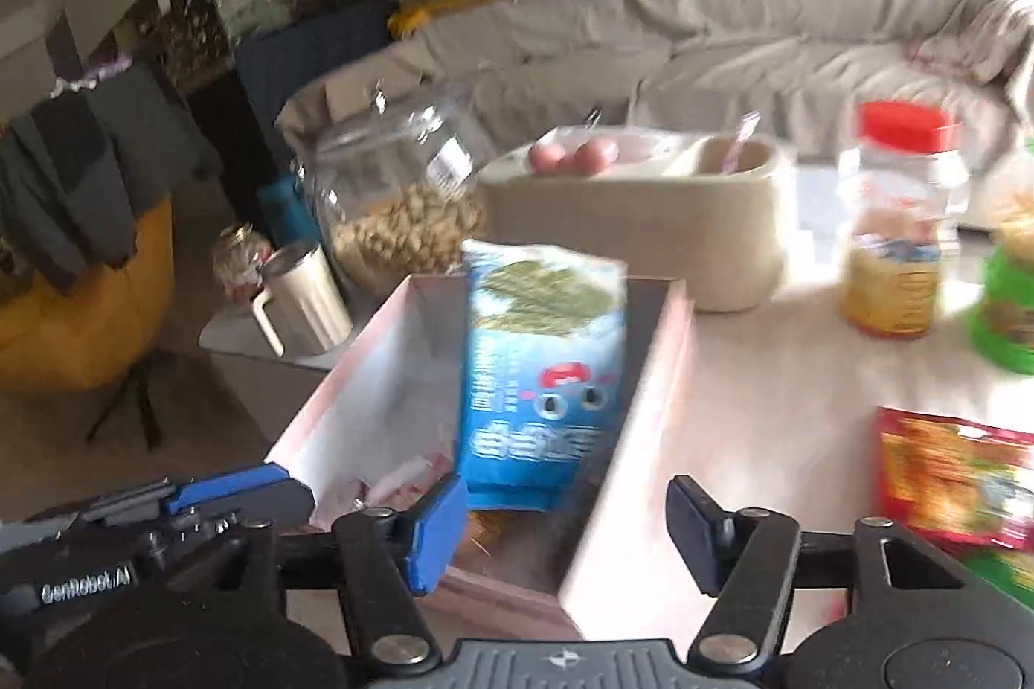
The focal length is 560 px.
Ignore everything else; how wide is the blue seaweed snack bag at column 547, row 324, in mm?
83 millimeters
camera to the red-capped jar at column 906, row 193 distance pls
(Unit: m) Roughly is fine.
0.28 meters
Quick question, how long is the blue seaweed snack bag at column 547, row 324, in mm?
144 millimeters
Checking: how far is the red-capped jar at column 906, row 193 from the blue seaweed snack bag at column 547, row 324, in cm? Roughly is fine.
23 centimeters
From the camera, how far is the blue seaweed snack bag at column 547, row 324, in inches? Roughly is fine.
12 inches
